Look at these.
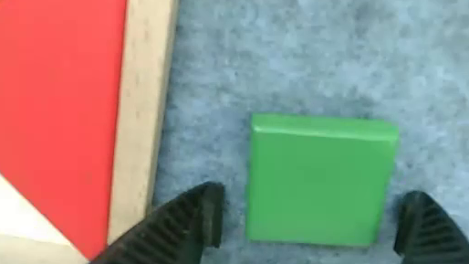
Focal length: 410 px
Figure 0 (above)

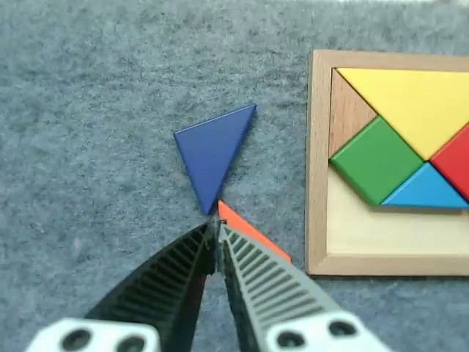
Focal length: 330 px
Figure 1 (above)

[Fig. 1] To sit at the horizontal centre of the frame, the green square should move left.
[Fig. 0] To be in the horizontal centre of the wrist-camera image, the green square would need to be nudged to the left.
